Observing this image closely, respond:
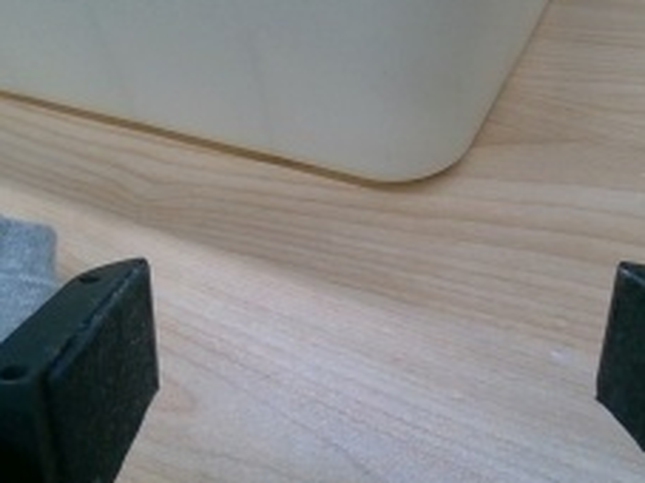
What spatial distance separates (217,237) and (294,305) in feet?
0.121

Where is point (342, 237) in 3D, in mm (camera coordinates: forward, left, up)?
(180, -6, 1)

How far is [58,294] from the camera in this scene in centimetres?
8.6

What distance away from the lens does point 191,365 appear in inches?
6.00

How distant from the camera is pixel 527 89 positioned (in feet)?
0.741

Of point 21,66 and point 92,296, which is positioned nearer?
point 92,296

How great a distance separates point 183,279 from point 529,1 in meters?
0.146

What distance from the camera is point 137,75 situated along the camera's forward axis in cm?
20.3

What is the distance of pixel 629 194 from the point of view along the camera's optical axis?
0.598 ft

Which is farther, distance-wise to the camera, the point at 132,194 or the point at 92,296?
the point at 132,194

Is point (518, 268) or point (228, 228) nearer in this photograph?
point (518, 268)

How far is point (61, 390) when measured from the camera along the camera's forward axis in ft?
0.220

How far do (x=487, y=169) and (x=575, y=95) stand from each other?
2.10 inches

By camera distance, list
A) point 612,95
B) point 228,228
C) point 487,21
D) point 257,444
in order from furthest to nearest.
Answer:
point 612,95 → point 228,228 → point 487,21 → point 257,444

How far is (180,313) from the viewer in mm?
164

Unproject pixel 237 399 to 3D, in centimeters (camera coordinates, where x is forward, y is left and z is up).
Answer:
(14.4, 2.0, -3.7)

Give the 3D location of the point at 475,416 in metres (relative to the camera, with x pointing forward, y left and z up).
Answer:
(0.136, -0.034, -0.039)

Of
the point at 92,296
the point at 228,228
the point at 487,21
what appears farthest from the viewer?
the point at 228,228

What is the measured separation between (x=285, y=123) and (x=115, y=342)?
4.56 inches

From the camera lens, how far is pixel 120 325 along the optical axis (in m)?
0.086

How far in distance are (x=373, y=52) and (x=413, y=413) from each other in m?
0.088

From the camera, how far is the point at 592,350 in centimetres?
14.5

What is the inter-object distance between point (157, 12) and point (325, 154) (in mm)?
62
